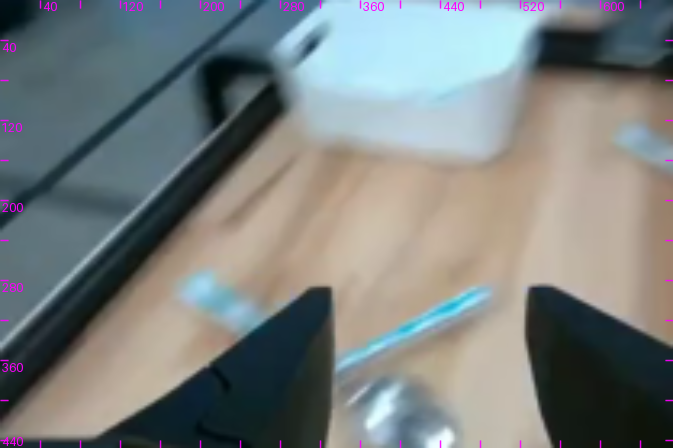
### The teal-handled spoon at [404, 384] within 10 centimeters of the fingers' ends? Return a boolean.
false

